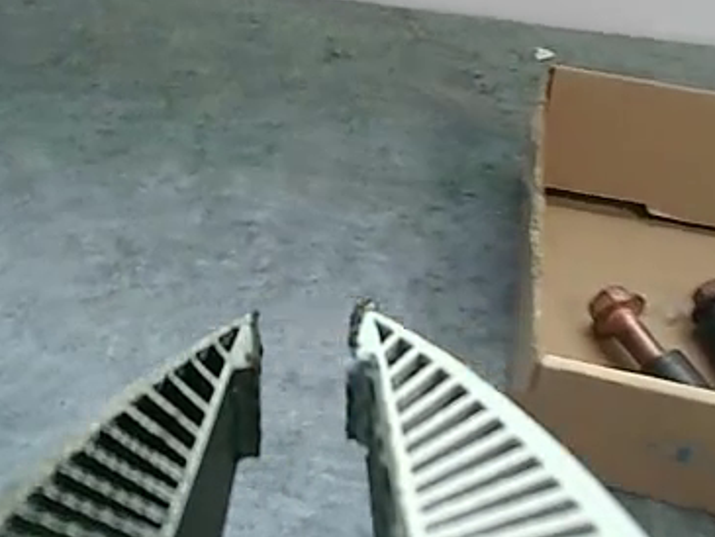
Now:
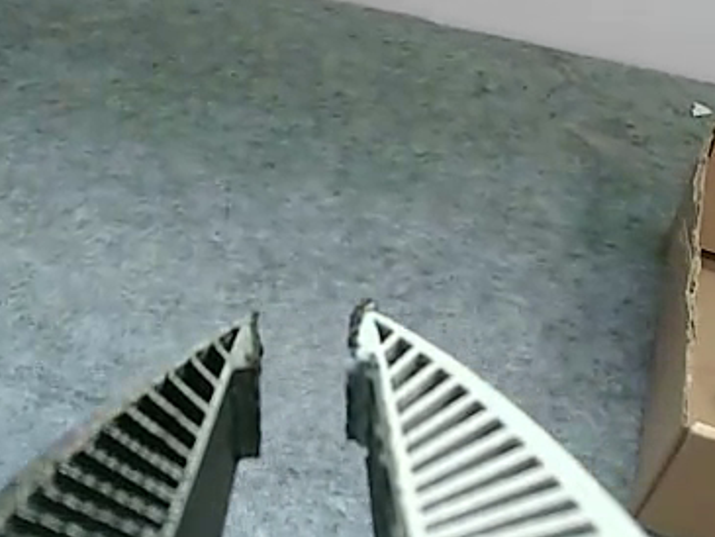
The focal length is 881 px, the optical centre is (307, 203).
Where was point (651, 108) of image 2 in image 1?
[497, 58]
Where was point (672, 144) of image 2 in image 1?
[520, 88]
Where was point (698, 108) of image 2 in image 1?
[540, 52]
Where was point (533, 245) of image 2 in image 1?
[393, 203]
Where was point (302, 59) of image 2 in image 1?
[150, 41]
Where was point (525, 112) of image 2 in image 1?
[378, 73]
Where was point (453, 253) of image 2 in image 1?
[315, 220]
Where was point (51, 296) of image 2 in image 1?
out of view
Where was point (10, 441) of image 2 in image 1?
out of view
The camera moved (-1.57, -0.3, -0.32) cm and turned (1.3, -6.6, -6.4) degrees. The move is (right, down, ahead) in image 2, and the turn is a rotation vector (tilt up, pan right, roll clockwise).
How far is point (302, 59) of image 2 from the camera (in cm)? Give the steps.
Match in image 1: (150, 41)
Lens distortion: small
Corrected for the turn = (150, 41) rotated by (-1.3, 6.6, 6.4) degrees = (271, 53)
Parallax in x = 271 - 302 = -31 px
Pixels from centre = 271 - 307 = -36 px
Depth = (focal length × move right - pixels from centre × move ahead) / parallax = (881 × (-1.57) - (-36) × (-0.32)) / (-31) = (-1383.17 - 11.52) / (-31) = -1394.69 / (-31) = 45.0 cm
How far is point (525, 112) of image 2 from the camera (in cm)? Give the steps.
Match in image 1: (378, 73)
Lens distortion: small
Corrected for the turn = (378, 73) rotated by (-1.3, 6.6, 6.4) degrees = (494, 106)
Parallax in x = 494 - 525 = -31 px
Pixels from centre = 494 - 307 = 187 px
Depth = (focal length × move right - pixels from centre × move ahead) / parallax = (881 × (-1.57) - 187 × (-0.32)) / (-31) = (-1383.17 - (-59.84)) / (-31) = -1323.33 / (-31) = 42.7 cm
